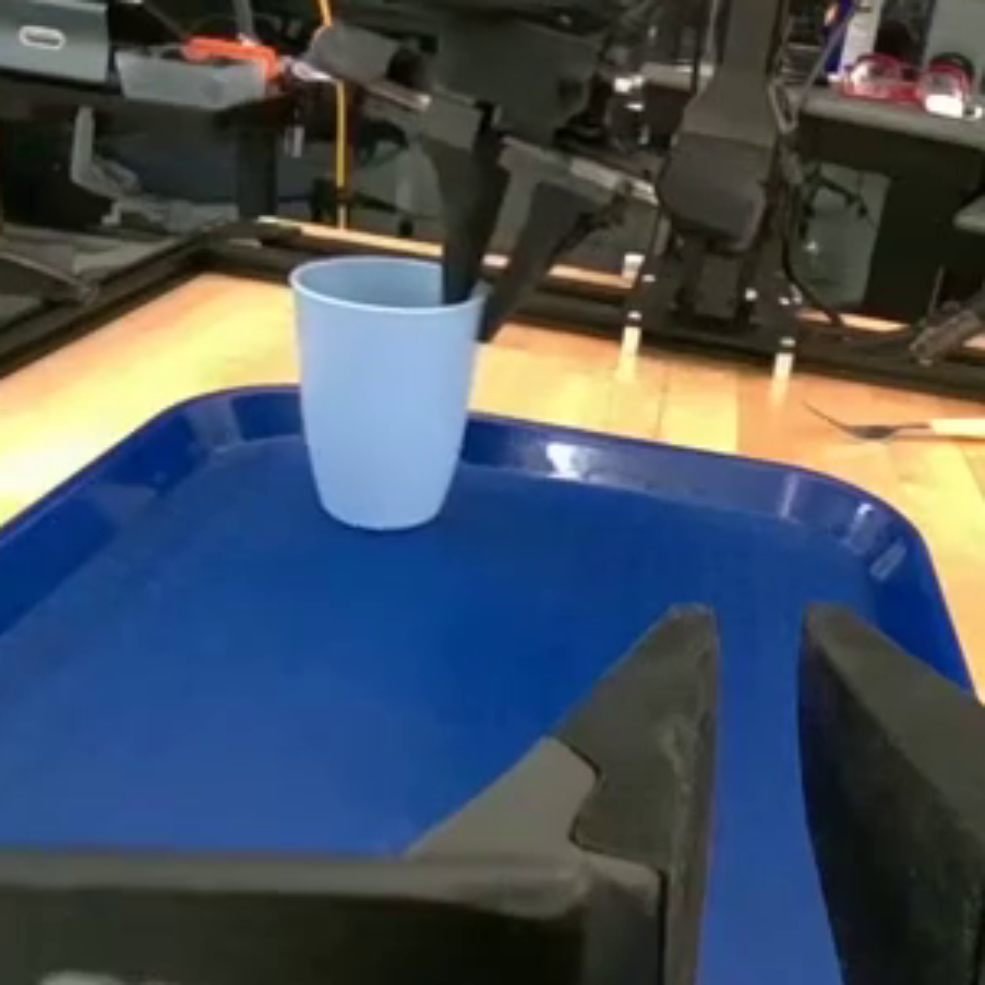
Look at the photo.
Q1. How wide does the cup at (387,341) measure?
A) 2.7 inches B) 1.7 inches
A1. A

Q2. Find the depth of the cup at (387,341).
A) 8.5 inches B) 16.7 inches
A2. B

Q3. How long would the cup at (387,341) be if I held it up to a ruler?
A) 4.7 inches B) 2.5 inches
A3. A

